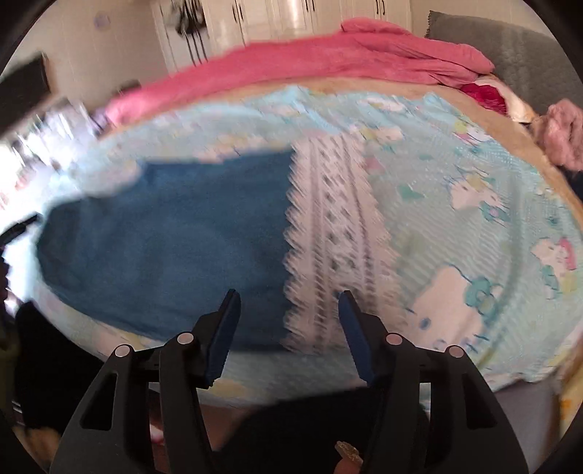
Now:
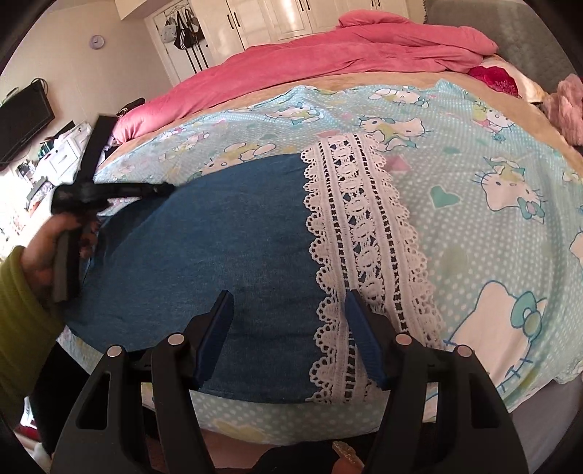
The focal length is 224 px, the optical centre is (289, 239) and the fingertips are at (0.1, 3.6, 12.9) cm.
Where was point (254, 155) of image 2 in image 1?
[245, 145]
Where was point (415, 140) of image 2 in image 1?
[393, 145]
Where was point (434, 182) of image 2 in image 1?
[403, 181]
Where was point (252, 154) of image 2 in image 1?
[243, 145]
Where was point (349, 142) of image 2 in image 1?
[334, 142]
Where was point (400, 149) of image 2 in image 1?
[377, 151]
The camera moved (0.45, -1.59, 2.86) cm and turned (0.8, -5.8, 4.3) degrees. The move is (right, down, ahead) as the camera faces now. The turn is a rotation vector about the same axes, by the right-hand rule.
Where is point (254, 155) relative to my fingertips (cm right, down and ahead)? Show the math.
Match in image 1: (245, 145)
Lens distortion: small
Corrected for the turn = (245, 145) rotated by (-0.8, 5.8, -4.3) degrees = (262, 153)
Disparity in x = 262 - 254 = 8 px, too small to triangulate
Estimated depth ≈ 27.9 cm
Right of the camera ≈ -4.6 cm
Down from the camera ≈ -11.2 cm
Offset = (right, down, depth) - fingertips = (-4.6, -11.2, 27.9) - (0.1, 3.6, 12.9) = (-4.7, -14.8, 15.0) cm
Between the fingers? no
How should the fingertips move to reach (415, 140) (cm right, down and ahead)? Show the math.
Match in image 1: (393, 145)
Lens distortion: too large to triangulate
Estimated depth ≈ 21.4 cm
Right of the camera ≈ 15.0 cm
Down from the camera ≈ -11.7 cm
Offset = (right, down, depth) - fingertips = (15.0, -11.7, 21.4) - (0.1, 3.6, 12.9) = (14.9, -15.3, 8.5) cm
Between the fingers? no
